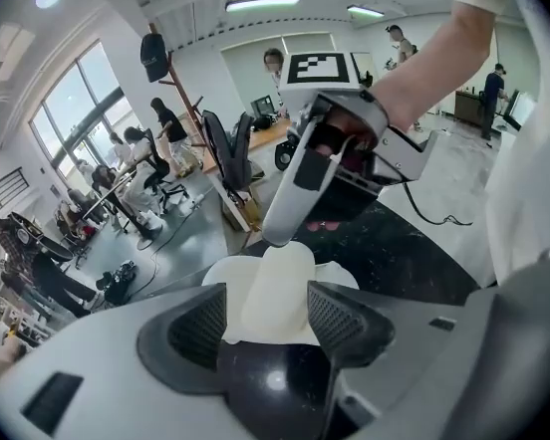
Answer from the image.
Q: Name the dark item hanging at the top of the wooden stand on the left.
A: A baseball cap
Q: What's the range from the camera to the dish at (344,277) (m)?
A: 0.14
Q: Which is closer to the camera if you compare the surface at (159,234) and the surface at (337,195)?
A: surface at (337,195)
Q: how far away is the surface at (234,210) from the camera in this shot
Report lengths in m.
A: 1.27
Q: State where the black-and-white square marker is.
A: The marker is on top of the other hand-held gripper.
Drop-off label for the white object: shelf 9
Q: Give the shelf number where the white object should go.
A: Shelf 9
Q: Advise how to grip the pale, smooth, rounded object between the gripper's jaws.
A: Close the jaws gently on its sides
